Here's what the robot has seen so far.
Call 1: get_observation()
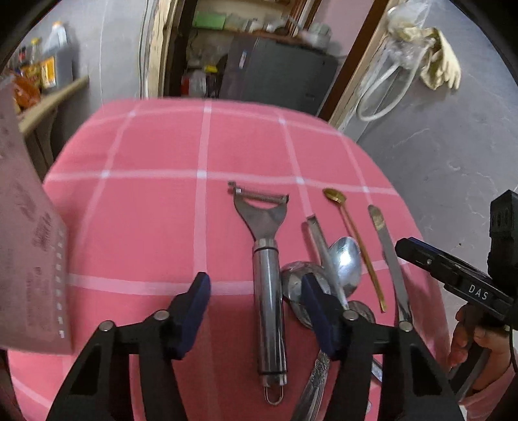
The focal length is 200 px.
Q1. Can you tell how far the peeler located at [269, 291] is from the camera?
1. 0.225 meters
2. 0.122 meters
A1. 2.

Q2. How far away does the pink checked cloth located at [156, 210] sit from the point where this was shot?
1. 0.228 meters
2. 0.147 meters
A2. 2.

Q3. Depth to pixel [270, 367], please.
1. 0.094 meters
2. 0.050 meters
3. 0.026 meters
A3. 1.

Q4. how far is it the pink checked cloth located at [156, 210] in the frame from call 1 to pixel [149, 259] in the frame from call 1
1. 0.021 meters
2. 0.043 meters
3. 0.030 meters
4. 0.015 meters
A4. 2.

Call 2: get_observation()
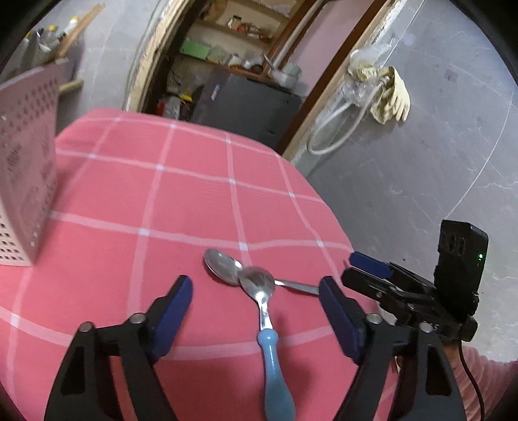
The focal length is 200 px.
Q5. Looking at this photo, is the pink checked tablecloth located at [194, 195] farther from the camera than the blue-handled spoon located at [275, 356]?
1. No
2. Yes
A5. 2.

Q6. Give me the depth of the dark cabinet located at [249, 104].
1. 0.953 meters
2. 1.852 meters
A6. 1.

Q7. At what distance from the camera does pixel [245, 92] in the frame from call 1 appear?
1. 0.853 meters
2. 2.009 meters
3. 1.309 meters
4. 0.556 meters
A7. 1.

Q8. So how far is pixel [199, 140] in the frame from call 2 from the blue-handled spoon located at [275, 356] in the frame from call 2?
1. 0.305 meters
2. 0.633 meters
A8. 1.

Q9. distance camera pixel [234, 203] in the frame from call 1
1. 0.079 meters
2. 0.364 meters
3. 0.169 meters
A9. 3.

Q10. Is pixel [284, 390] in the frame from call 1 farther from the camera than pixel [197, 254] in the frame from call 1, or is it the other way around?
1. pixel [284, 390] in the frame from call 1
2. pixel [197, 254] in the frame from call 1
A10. 2.

